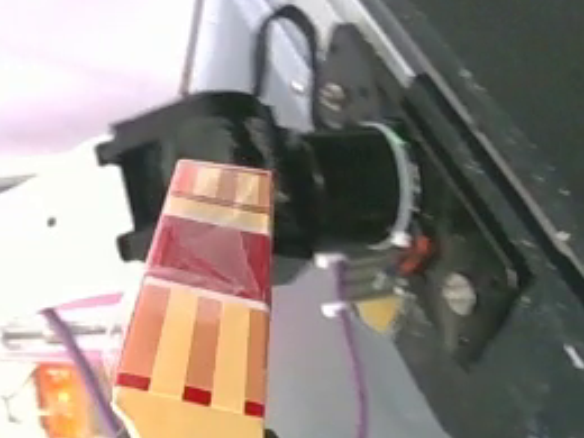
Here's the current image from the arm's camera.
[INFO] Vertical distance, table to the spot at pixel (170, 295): 0.21m
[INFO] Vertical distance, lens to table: 0.25m
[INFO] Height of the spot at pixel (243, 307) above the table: 0.20m
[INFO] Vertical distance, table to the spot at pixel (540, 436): 0.00m
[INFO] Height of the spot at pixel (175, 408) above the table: 0.22m
